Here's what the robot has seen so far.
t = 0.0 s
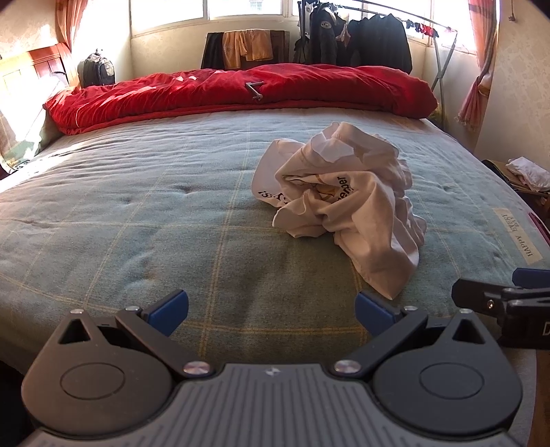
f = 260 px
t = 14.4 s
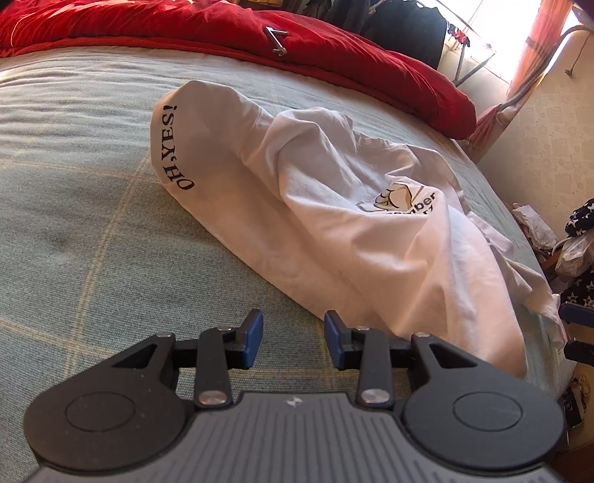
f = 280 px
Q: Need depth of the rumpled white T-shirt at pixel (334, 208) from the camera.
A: Roughly 196 millimetres from the viewpoint.
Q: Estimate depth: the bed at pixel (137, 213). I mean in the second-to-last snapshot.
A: I'd estimate 369 millimetres.
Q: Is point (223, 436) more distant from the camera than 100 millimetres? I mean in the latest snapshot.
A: no
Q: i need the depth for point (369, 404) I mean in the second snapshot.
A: Estimated at 56 millimetres.
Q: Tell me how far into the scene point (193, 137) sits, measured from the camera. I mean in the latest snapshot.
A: That's 217 millimetres.
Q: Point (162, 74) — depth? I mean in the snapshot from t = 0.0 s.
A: 1023 millimetres, roughly.
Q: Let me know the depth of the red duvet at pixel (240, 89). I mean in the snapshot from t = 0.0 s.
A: 839 millimetres from the camera.
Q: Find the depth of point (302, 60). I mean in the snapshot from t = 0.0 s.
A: 1732 millimetres or so.
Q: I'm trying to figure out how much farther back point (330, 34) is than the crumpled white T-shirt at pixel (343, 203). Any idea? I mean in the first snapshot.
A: 995 millimetres farther.
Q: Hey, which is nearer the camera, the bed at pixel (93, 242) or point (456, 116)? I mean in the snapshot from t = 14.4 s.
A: The bed at pixel (93, 242) is nearer.
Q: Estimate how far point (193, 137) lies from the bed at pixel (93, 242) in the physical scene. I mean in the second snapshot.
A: Straight line: 122 millimetres.
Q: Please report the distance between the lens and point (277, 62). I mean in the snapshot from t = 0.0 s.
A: 1677 millimetres from the camera.
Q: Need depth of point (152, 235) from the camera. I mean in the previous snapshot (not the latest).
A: 329 millimetres.
